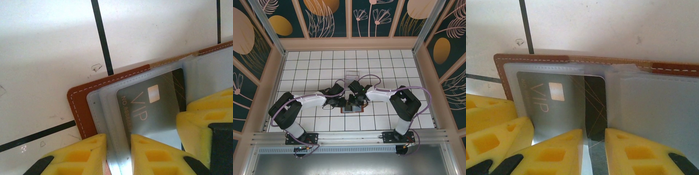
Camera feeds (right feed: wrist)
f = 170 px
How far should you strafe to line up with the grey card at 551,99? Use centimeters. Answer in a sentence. The arm's lateral step to align the jaws with the grey card at 551,99 is 2.5 cm to the left.
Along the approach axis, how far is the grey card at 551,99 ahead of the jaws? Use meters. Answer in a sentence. The approach depth from the fingertips to the grey card at 551,99 is about 0.011 m.
